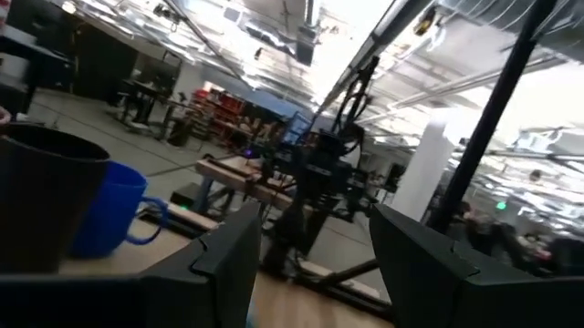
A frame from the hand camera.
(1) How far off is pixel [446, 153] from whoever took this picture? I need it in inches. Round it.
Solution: 200 inches.
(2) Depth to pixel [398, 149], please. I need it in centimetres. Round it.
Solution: 576 centimetres.
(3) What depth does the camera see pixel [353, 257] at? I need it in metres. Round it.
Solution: 4.02 metres.
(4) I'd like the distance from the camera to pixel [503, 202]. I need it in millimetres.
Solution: 5303 millimetres.
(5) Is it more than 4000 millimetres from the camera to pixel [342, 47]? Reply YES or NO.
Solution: YES.
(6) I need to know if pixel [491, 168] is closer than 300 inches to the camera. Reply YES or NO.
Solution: YES.
